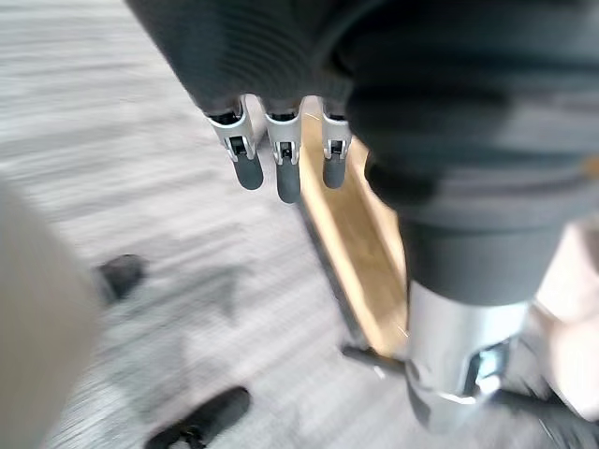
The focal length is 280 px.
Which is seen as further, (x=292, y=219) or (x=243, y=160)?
(x=292, y=219)

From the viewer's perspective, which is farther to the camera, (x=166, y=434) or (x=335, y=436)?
(x=335, y=436)

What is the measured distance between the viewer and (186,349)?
1.732 ft

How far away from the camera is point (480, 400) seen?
78 mm

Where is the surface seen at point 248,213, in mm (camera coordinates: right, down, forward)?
(-134, -46, 633)

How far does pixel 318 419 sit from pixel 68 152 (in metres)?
0.721

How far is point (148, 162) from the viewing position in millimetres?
549

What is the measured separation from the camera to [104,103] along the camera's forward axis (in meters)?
0.529

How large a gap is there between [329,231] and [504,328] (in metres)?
0.506

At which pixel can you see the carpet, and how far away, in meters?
[141,140], 0.550 meters

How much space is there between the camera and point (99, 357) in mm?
466

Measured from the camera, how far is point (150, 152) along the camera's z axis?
55.4cm

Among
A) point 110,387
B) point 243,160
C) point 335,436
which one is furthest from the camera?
point 335,436

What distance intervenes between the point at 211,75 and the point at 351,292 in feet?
1.819

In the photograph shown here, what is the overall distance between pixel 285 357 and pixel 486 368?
1.973 feet

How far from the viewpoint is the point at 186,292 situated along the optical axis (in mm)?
543

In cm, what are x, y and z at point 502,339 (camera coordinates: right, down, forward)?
(4.5, 2.5, 6.6)

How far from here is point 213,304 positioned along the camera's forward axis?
22.19 inches
